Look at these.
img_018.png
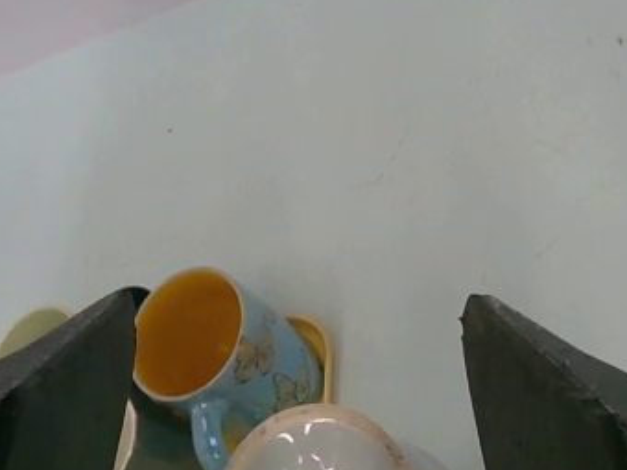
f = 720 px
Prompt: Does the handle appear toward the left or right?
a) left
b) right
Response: a

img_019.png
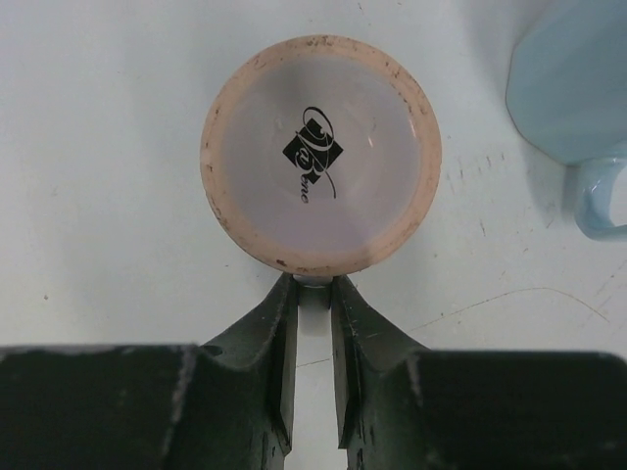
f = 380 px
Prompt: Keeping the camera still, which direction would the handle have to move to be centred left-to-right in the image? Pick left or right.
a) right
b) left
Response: b

